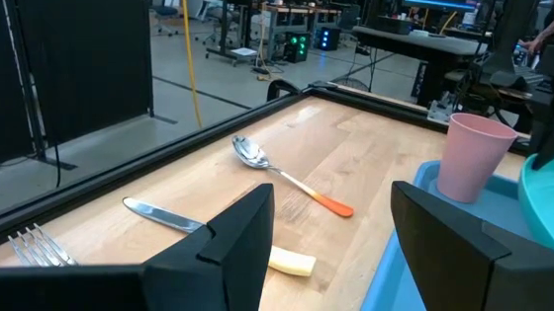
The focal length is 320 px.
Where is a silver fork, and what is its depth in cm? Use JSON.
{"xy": [47, 255], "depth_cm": 25.6}
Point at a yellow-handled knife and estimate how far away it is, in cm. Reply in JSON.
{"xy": [294, 263], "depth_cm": 29.1}
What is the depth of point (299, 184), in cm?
41.9
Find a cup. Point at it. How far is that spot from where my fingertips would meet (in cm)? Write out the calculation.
Where the fingertips would meet: pixel (330, 192), depth ≈ 11.0 cm
Cup: pixel (481, 138), depth ≈ 39.5 cm
Ahead = object depth − fingertip depth = 39.5 − 11.0 = 28.5 cm
Right of the fingertips ≈ 21.4 cm
Down from the fingertips ≈ -1.6 cm
Straight-line distance = √(ahead² + right² + down²) = √(28.5² + 21.4² + (-1.6)²) = 35.7 cm
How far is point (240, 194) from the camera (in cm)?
38.2
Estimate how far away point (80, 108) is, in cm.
178.0
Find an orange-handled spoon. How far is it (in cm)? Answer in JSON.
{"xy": [250, 153], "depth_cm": 44.9}
